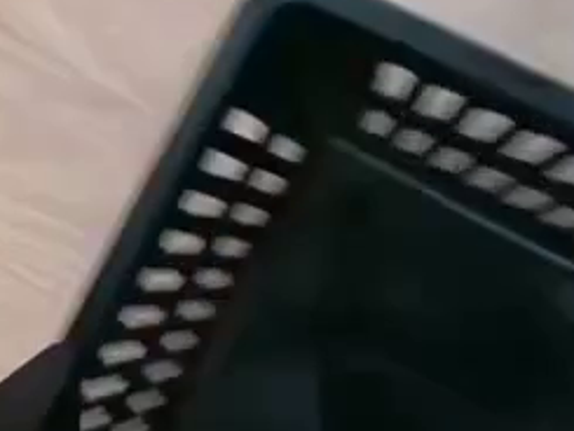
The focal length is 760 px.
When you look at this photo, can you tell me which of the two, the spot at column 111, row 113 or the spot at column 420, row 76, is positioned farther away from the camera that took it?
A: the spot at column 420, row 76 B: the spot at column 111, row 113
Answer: B: the spot at column 111, row 113
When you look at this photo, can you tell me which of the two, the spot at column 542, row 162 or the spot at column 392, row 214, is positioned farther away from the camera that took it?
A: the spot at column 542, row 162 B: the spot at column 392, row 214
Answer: B: the spot at column 392, row 214
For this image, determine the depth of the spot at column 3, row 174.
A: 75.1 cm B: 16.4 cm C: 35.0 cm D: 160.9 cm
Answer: B: 16.4 cm
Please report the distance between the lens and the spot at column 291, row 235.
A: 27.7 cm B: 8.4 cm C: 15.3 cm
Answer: C: 15.3 cm
